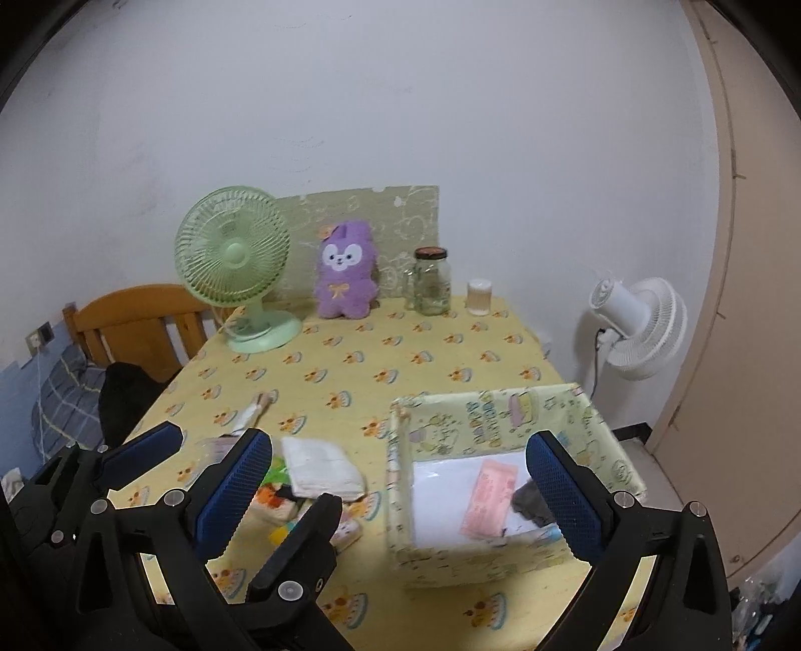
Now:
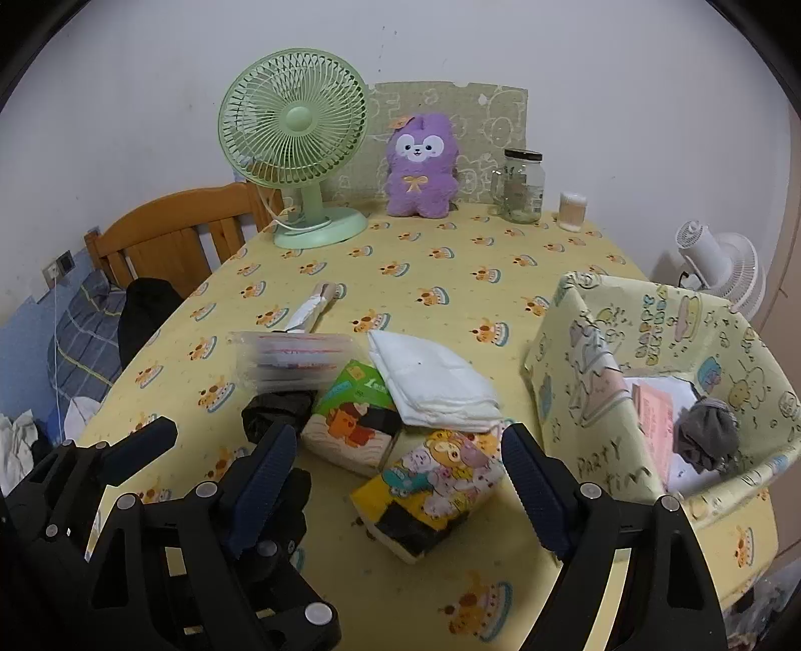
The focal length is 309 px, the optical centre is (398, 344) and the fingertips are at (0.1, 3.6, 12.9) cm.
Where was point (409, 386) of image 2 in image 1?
[299, 474]
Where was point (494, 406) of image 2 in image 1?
[357, 484]
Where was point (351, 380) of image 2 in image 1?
[271, 469]
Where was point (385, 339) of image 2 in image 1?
[289, 444]
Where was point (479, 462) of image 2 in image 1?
[344, 518]
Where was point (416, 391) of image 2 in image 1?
[301, 478]
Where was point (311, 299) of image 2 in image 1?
[250, 406]
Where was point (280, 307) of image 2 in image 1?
[231, 409]
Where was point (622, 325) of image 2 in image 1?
[453, 425]
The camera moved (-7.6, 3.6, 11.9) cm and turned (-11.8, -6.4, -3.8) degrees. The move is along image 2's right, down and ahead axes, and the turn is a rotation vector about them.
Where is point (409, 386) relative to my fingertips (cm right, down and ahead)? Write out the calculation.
Match in image 1: (299, 474)
Lens distortion: too large to triangulate
Depth ≈ 17.5 cm
Right of the camera = (x - centre x) * depth / focal length = (409 - 398) * 17.5 / 309 = 0.6 cm
Down from the camera = (y - centre y) * depth / focal length = (386 - 344) * 17.5 / 309 = 2.4 cm
From the fingertips = (right, down, depth) - fingertips = (0.6, 2.4, 17.5) - (0.1, 3.6, 12.9) = (0.5, -1.2, 4.6) cm
Is that point where the fingertips would close? no
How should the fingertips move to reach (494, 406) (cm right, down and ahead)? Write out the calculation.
Match in image 1: (357, 484)
Lens distortion: too large to triangulate
Depth ≈ 18.8 cm
Right of the camera ≈ 6.2 cm
Down from the camera ≈ 3.9 cm
From the fingertips = (right, down, depth) - fingertips = (6.2, 3.9, 18.8) - (0.1, 3.6, 12.9) = (6.1, 0.3, 5.9) cm
Is that point where the fingertips would close? no
